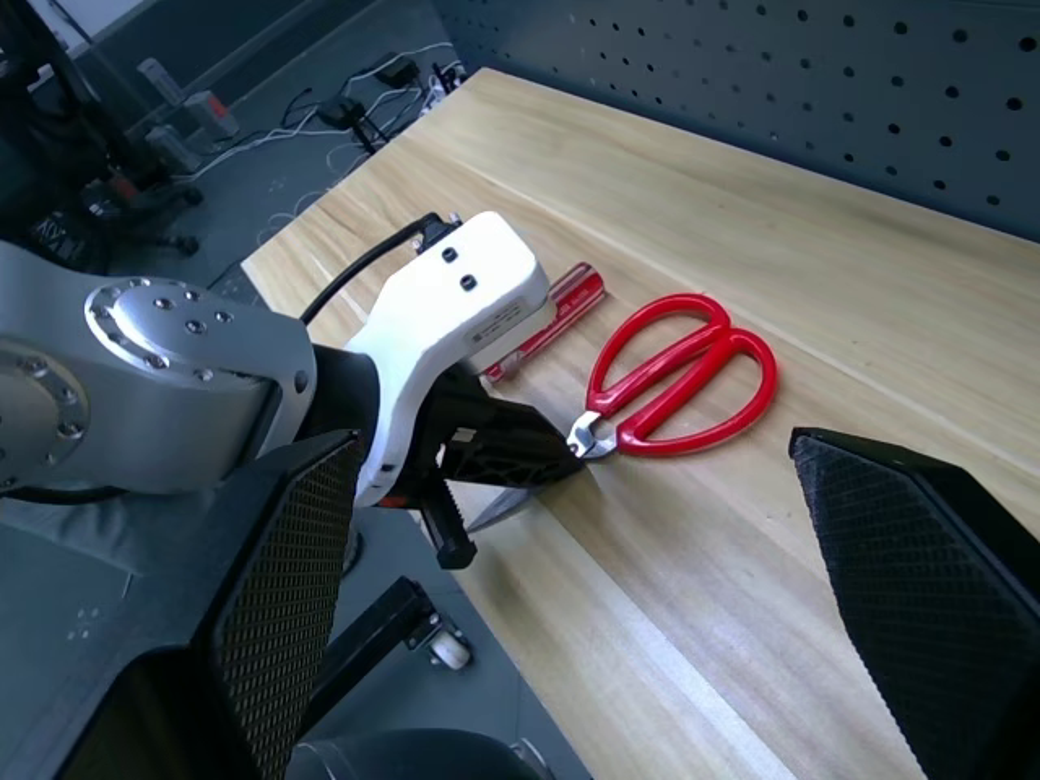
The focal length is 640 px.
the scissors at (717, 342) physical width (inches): 3.5
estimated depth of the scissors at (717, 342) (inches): 12.0
